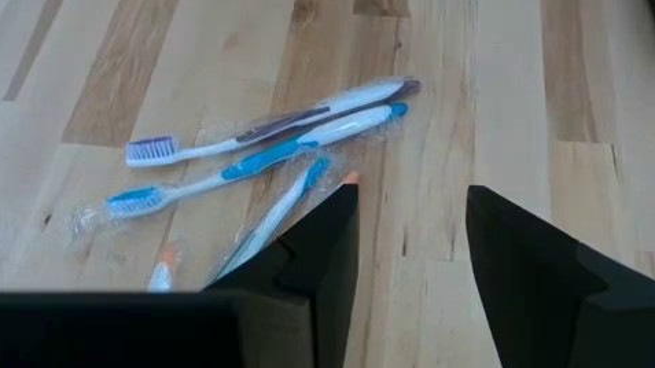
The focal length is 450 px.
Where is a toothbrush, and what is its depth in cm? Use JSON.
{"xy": [138, 202], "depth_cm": 25.3}
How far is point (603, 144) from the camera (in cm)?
27.0
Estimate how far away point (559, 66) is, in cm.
29.3
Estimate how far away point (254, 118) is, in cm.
28.8
